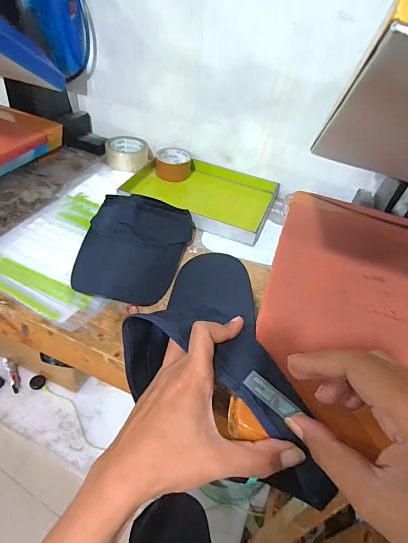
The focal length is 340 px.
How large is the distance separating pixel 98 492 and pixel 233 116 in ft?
2.290

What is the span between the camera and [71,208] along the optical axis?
2.161 ft

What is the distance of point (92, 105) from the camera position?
82.5 cm

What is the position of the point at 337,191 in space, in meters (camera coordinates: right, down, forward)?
(0.292, -0.176, 0.761)

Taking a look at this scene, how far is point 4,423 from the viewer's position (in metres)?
1.001

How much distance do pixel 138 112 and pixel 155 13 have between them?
0.662ft

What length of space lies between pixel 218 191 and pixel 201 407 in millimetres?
586

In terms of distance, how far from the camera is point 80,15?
2.228 ft

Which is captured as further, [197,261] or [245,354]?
[197,261]

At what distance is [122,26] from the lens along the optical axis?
2.226 feet

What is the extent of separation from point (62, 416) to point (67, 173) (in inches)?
28.88

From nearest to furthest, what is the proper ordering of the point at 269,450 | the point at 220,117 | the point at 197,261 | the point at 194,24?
the point at 269,450
the point at 197,261
the point at 194,24
the point at 220,117

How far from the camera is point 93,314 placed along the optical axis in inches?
19.37

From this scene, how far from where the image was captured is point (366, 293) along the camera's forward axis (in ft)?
1.254

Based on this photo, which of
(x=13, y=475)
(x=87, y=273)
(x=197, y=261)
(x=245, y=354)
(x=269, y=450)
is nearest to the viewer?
(x=269, y=450)

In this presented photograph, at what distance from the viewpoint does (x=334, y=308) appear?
0.361 meters

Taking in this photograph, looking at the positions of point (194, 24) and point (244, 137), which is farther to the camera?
point (244, 137)

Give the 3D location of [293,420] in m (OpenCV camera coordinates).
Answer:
(0.061, 0.103, 0.238)

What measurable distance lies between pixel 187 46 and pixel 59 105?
31.9 cm

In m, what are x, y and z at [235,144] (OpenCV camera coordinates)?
(0.071, -0.288, 0.771)

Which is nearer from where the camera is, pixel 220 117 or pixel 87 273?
pixel 87 273

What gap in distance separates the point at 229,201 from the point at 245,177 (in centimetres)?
8.4

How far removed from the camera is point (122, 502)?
0.255 metres
